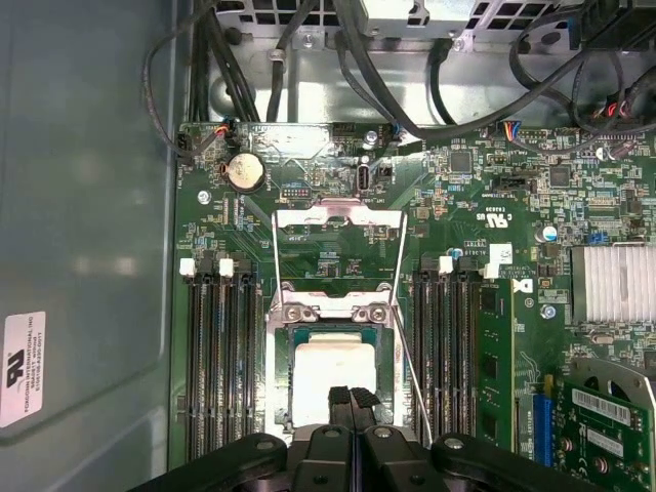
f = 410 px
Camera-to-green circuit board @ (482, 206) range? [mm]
233 millimeters

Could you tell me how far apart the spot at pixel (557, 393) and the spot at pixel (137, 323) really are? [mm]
214 millimeters

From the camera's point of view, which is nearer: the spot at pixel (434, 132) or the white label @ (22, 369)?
the white label @ (22, 369)

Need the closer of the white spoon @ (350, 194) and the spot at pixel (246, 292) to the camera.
white spoon not found

